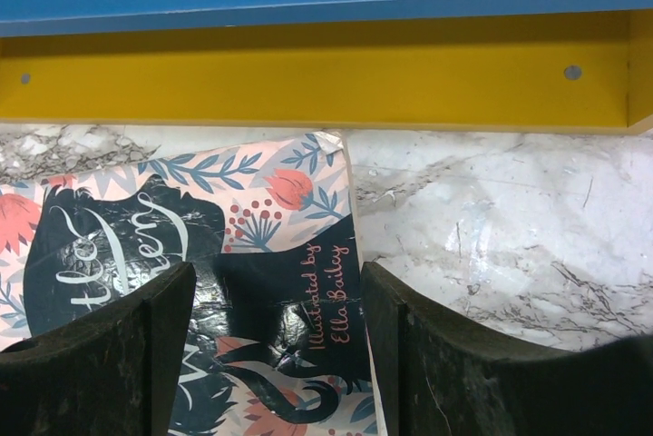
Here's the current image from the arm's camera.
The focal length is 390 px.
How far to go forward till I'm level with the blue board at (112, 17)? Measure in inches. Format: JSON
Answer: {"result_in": 3.8}
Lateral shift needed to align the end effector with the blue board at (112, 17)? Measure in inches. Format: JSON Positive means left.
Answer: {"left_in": 2.8}
